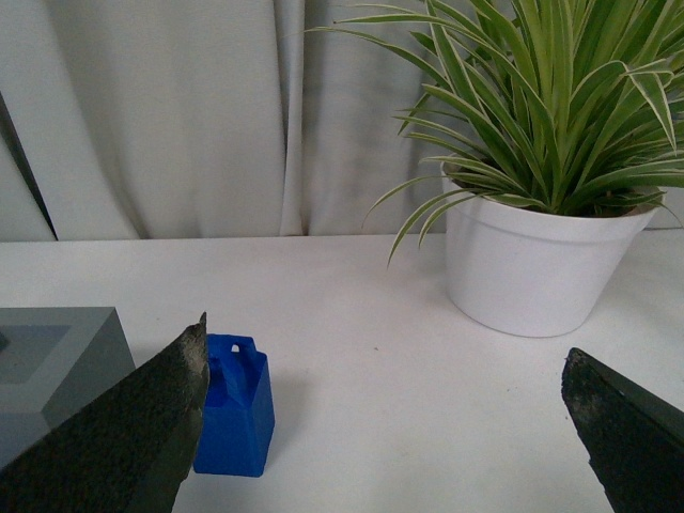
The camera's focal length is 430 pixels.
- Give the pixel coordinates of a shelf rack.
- Shelf rack not visible.
